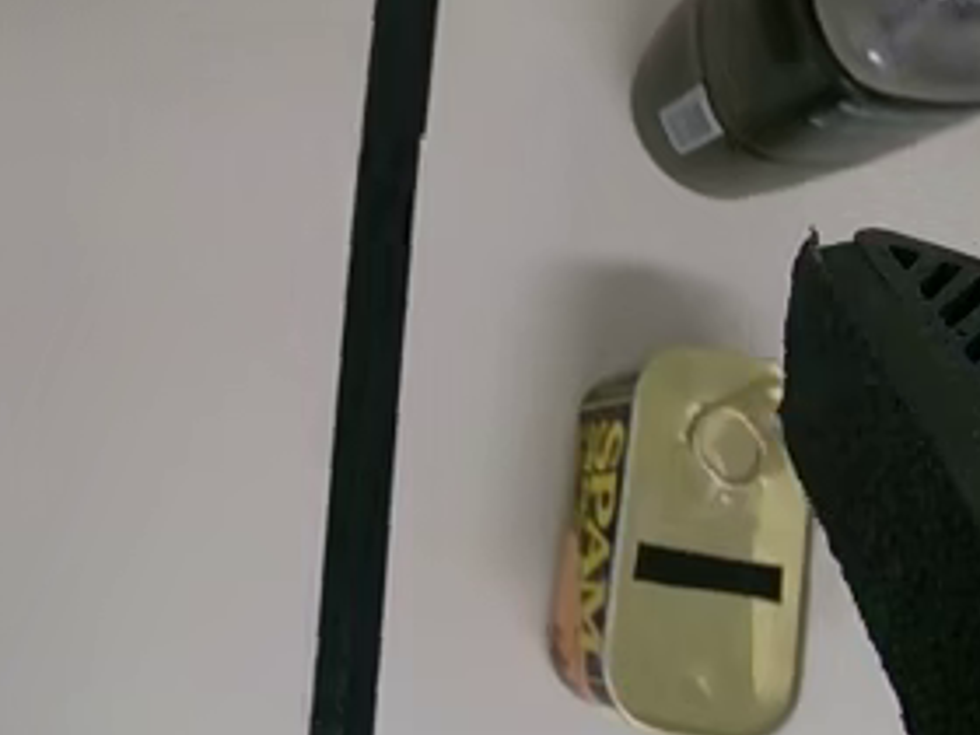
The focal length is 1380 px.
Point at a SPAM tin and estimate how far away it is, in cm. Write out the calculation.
Pixel: (712, 645)
Edges: (666, 733), (708, 351)
Apparent size = √((708 - 666)² + (733 - 351)²) = 384 px
Actual size ≈ 9.9 cm
Distance = focal length × actual size / apparent size = 1380 × 9.9 / 384 = 35.6 cm
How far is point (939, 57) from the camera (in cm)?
31.8
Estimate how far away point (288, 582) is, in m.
0.378
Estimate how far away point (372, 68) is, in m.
0.420
